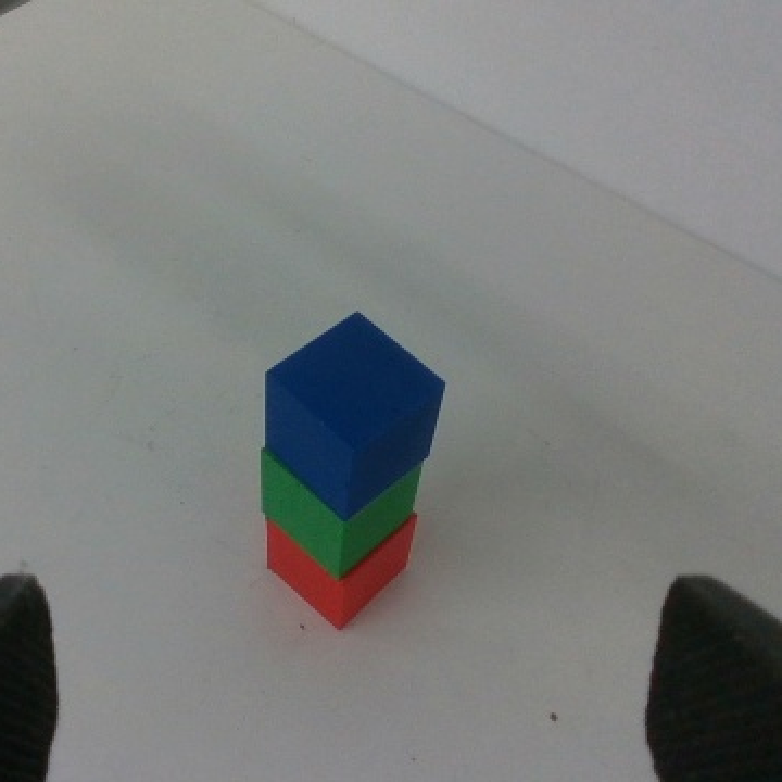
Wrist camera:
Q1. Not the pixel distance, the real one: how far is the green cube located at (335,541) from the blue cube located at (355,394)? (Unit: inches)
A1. approx 3.0 inches

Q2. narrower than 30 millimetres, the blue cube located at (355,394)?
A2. No.

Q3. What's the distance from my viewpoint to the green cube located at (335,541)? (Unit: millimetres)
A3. Close to 414 millimetres.

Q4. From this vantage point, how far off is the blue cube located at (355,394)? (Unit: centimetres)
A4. 37.1 centimetres.

